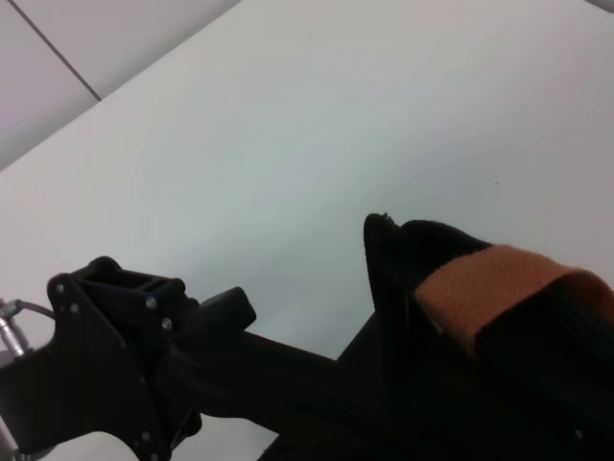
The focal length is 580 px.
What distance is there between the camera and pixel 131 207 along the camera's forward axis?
0.558m

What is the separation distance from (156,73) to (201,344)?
537 millimetres

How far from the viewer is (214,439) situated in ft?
1.303

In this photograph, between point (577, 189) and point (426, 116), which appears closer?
point (577, 189)

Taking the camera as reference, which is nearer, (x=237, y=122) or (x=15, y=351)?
(x=15, y=351)

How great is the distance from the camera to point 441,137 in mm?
472

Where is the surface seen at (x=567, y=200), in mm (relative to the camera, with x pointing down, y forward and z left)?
(-22, 405, -176)

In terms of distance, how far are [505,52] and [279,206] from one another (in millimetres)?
232

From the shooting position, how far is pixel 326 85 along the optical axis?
1.815 feet

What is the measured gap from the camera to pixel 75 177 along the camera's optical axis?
61.3 cm

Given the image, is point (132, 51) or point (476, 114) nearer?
point (476, 114)

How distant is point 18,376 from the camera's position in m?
0.242

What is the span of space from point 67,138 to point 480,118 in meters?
0.449

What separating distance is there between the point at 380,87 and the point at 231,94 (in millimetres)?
161

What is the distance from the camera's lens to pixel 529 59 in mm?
485

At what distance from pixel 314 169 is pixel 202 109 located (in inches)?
6.57

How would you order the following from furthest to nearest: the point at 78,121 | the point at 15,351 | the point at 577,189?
the point at 78,121, the point at 577,189, the point at 15,351

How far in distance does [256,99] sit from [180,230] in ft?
0.511

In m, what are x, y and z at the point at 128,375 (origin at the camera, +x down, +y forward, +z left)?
(0.052, 0.212, 0.067)

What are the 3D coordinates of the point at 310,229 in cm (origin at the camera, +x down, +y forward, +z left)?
(-0.2, 46.8, 0.3)

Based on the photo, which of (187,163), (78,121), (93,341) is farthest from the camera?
(78,121)

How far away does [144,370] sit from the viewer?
211 mm

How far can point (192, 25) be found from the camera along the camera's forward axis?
0.692 metres
